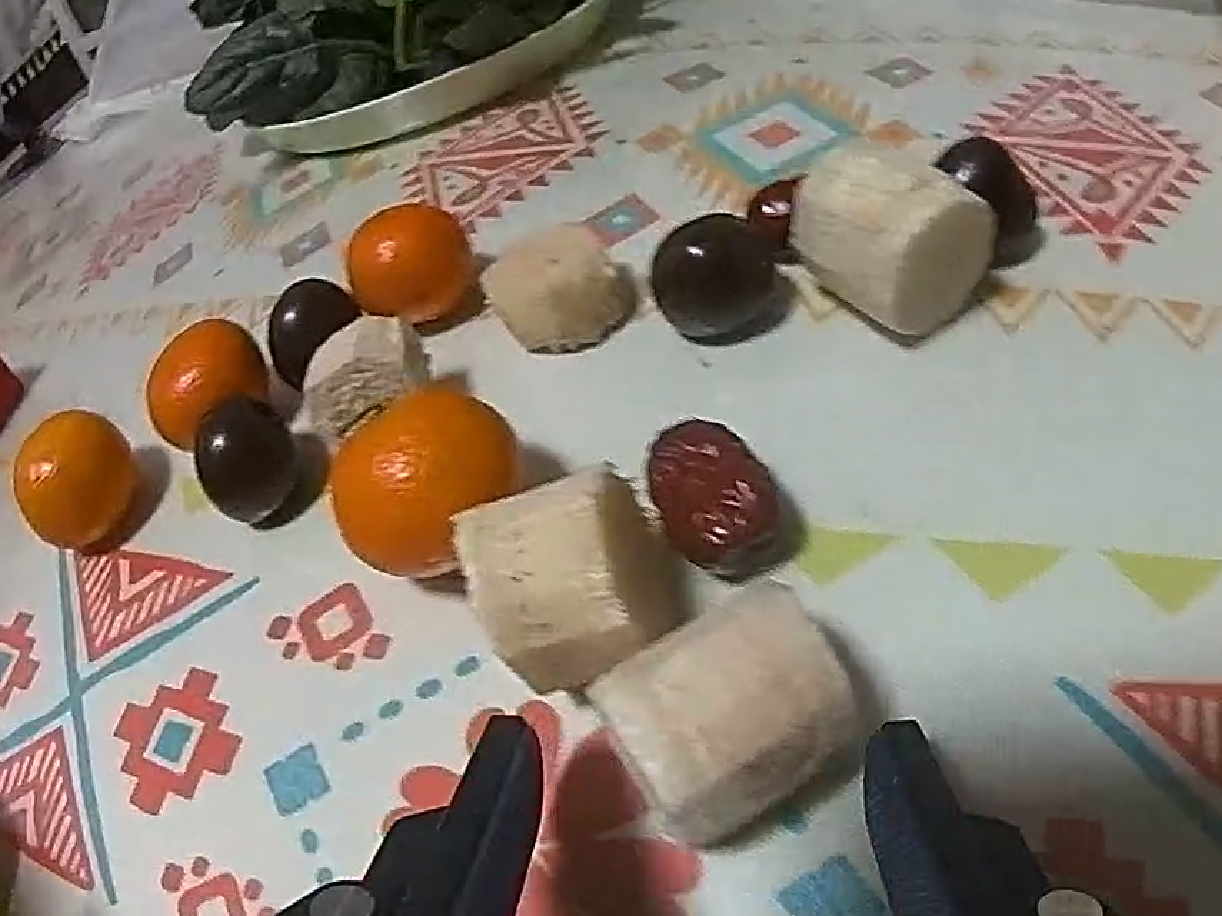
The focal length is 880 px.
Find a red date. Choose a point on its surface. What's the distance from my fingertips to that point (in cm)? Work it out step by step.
Where the fingertips would meet: pixel (704, 754), depth ≈ 12.9 cm
Red date: pixel (715, 492), depth ≈ 14.4 cm
Forward = object depth - fingertip depth = 14.4 - 12.9 = 1.5 cm
Right of the fingertips ≈ 0.2 cm
Down from the fingertips ≈ -4.0 cm
Total distance = √(forward² + right² + down²) = √(1.5² + 0.2² + (-4.0)²) = 4.3 cm
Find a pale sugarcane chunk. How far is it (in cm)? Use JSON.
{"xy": [729, 720], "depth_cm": 11.2}
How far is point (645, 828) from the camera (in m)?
0.13
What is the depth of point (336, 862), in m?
0.13
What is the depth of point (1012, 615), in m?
0.14
